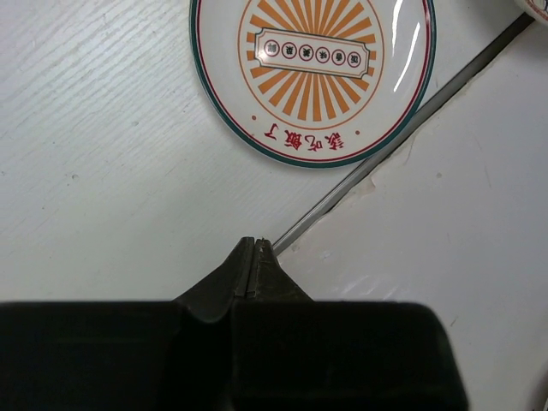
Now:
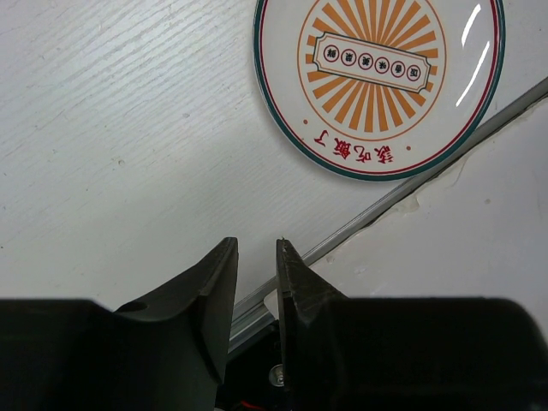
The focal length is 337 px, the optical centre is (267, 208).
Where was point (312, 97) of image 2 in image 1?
[258, 92]
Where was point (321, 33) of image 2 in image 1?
[259, 29]
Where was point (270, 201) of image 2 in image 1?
[229, 199]
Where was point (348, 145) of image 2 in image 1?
[299, 135]
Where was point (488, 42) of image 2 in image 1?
[418, 23]
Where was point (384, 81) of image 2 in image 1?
[327, 70]
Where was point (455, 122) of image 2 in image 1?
[399, 102]
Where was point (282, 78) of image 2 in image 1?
[226, 77]
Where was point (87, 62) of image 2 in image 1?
[26, 80]
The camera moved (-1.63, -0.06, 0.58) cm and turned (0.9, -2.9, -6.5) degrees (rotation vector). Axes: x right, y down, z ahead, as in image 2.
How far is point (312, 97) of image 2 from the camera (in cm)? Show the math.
Match in image 1: (258, 92)
Lens distortion: small
Corrected for the turn = (258, 92) rotated by (-0.9, 2.9, 6.5) degrees = (288, 98)
Parallax in x = 288 - 312 = -24 px
Pixels from centre = 288 - 267 = 21 px
Depth = (focal length × move right - pixels from centre × move ahead) / parallax = (337 × (-1.63) - 21 × 0.58) / (-24) = (-549.31 - 12.18) / (-24) = -561.49 / (-24) = 23.4 cm
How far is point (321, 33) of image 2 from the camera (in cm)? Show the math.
Match in image 1: (259, 29)
Lens distortion: small
Corrected for the turn = (259, 29) rotated by (-0.9, 2.9, 6.5) degrees = (296, 37)
Parallax in x = 296 - 321 = -25 px
Pixels from centre = 296 - 267 = 29 px
Depth = (focal length × move right - pixels from centre × move ahead) / parallax = (337 × (-1.63) - 29 × 0.58) / (-25) = (-549.31 - 16.82) / (-25) = -566.13 / (-25) = 22.6 cm
